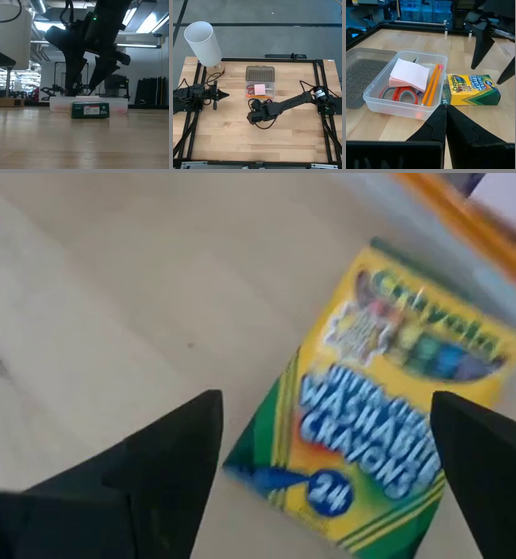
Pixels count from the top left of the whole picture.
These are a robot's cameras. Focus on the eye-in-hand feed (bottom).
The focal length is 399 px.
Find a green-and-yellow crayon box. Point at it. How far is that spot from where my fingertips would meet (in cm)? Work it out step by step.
Where the fingertips would meet: pixel (336, 407), depth ~ 10.9 cm
Green-and-yellow crayon box: pixel (384, 424), depth ~ 14.4 cm
Ahead = object depth - fingertip depth = 14.4 - 10.9 = 3.5 cm
Right of the fingertips ~ 2.0 cm
Down from the fingertips ~ 1.2 cm
Total distance = sqrt(ahead**2 + right**2 + down**2) = sqrt(3.5**2 + 2.0**2 + 1.2**2) = 4.2 cm
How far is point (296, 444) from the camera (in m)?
0.144
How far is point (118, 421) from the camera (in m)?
0.171
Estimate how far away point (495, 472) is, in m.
0.079
